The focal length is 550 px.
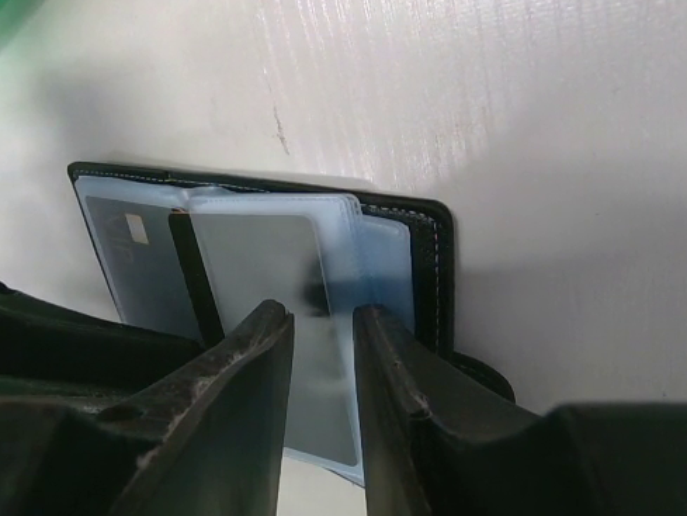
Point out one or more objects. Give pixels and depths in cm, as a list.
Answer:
- grey card [260,265]: 16.5 cm

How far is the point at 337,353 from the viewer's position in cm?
16.3

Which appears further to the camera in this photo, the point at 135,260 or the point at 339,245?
the point at 135,260

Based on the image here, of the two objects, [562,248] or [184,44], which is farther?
[184,44]

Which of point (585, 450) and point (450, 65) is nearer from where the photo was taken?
point (585, 450)

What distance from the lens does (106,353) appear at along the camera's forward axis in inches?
7.55

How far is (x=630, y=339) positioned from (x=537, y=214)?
0.107ft

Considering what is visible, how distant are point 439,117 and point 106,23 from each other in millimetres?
122

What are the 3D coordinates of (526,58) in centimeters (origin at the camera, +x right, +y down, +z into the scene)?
(3.5, -3.8, 10.6)

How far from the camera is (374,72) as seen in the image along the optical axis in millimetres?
126

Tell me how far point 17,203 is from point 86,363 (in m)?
0.135

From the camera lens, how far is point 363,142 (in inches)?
5.36

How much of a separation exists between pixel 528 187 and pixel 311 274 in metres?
0.065

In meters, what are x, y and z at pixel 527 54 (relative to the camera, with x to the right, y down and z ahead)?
(0.035, -0.039, 0.105)

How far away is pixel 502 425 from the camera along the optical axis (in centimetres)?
6.9

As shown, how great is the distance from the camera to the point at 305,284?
0.520ft

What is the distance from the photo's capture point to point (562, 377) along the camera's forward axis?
130mm

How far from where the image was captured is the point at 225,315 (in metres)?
0.186
